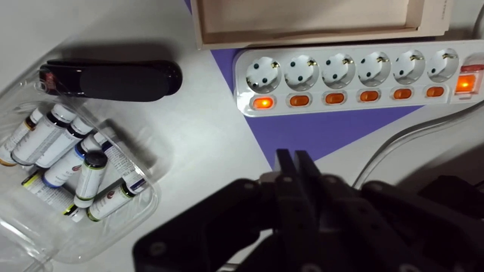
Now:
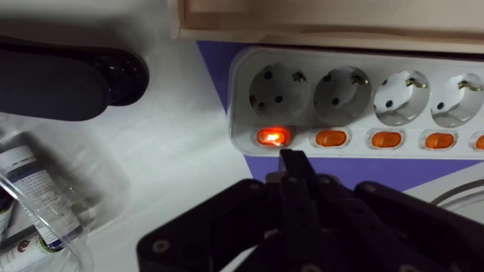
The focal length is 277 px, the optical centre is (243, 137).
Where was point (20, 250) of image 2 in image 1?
[109, 197]
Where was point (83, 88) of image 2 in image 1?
[155, 82]
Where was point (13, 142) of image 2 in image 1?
[102, 125]
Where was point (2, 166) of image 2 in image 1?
[99, 139]
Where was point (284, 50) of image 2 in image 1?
[264, 49]
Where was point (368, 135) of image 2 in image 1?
[323, 96]
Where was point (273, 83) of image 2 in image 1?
[260, 70]
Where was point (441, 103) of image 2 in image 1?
[369, 72]
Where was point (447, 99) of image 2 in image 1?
[372, 70]
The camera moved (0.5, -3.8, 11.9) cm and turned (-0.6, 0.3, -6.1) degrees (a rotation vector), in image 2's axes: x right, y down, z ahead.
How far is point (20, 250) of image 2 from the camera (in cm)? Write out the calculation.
Match in image 1: (109, 197)
Lens distortion: small
Without the rotation = (109, 197) rotated by (0.6, -0.3, 6.1) degrees = (102, 179)
Disparity in x = 102 - 20 = 82 px
Pixels from centre = 102 - 243 = -141 px
Depth = (focal length * move right - pixels from centre * move ahead) / disparity = (277 * 0.5 - (-141) * 11.9) / 82 = (138.5 - (-1677.9)) / 82 = 1816.4 / 82 = 22.2 cm
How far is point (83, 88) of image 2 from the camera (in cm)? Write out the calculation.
Match in image 1: (155, 82)
Lens distortion: small
Without the rotation = (155, 82) rotated by (0.6, -0.3, 6.1) degrees = (160, 70)
Disparity in x = 160 - 83 = 77 px
Pixels from centre = 160 - 243 = -83 px
Depth = (focal length * move right - pixels from centre * move ahead) / disparity = (277 * 0.5 - (-83) * 11.9) / 77 = (138.5 - (-987.7)) / 77 = 1126.2 / 77 = 14.6 cm
